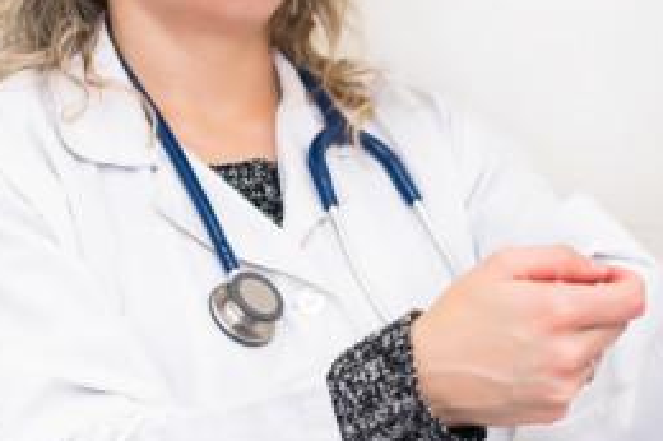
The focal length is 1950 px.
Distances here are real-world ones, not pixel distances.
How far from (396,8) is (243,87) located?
2.06 feet

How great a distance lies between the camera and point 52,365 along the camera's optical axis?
1.28 meters

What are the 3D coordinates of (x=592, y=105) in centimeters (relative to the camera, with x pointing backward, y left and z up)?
(-191, -26, 11)

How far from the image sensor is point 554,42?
6.43 ft

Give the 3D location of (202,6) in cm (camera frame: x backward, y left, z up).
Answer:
(-150, 10, 16)

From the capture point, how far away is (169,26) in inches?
60.7

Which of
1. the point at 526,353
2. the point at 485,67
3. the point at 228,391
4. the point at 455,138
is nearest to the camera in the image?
the point at 526,353

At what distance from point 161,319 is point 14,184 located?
144 mm

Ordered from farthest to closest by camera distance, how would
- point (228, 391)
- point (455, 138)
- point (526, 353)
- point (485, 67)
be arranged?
point (485, 67) > point (455, 138) > point (228, 391) > point (526, 353)

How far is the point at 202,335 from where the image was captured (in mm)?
1418

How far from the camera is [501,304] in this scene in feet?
3.71

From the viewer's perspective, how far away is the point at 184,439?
1205 mm

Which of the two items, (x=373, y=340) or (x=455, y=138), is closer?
(x=373, y=340)

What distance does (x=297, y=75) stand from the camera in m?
1.64

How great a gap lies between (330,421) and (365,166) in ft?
1.44

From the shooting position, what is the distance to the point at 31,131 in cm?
147

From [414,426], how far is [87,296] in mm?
279

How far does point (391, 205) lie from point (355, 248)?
0.08m

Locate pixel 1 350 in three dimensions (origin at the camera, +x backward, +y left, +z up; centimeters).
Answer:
(-131, 22, -9)

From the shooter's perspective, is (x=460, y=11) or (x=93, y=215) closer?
(x=93, y=215)

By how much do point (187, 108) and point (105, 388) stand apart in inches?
13.5

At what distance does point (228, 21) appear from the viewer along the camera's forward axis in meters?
1.52

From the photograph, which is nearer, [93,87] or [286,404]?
[286,404]
